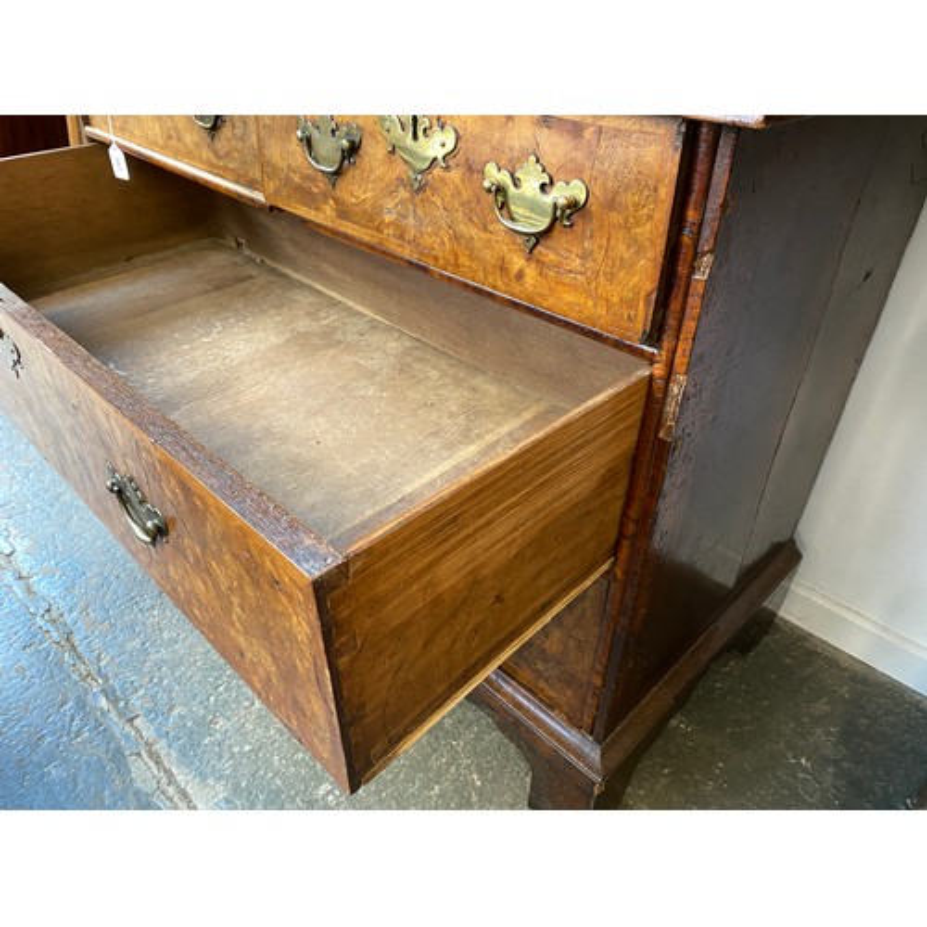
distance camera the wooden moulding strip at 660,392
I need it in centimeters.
100.4
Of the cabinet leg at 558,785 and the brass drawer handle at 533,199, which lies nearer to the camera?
brass drawer handle
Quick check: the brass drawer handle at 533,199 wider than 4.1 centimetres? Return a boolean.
true
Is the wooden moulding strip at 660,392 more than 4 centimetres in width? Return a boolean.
false
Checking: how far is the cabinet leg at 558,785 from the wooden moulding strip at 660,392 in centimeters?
59.4
